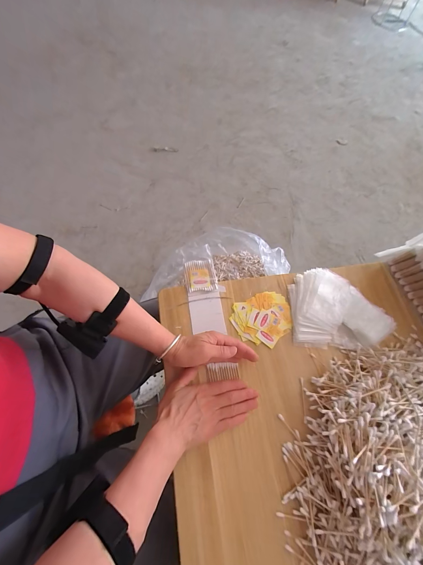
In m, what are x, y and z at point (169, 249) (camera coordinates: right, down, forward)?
(-0.179, -0.141, 1.036)

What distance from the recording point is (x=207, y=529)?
1.060 feet

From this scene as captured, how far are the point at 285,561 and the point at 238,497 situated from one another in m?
0.086

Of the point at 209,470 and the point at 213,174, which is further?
the point at 213,174

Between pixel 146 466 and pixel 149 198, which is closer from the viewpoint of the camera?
pixel 146 466

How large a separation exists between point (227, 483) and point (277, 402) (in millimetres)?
136

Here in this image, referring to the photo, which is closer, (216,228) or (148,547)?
(148,547)

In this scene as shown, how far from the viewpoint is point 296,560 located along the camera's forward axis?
31.5 cm

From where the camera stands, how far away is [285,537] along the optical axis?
32.3cm

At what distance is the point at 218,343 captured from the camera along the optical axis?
370mm

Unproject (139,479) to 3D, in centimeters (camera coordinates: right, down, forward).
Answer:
(-8.2, 22.3, 27.5)

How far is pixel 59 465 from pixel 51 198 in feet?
4.748

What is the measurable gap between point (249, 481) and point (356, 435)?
16.6 cm

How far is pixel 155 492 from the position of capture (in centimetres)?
27.7

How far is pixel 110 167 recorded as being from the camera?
1.355 m

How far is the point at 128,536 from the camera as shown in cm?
23.6

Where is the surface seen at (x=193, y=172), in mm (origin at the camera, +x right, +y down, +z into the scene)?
(-95, -579, 1277)

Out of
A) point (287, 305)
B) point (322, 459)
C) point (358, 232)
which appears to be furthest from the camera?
point (358, 232)

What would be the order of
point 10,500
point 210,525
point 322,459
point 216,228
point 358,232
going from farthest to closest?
point 358,232 → point 216,228 → point 322,459 → point 210,525 → point 10,500

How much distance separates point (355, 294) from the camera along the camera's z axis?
1.534 ft

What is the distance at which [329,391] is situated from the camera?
0.388m

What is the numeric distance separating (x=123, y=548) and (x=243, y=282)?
0.387 m

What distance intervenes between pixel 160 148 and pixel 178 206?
1.963 feet
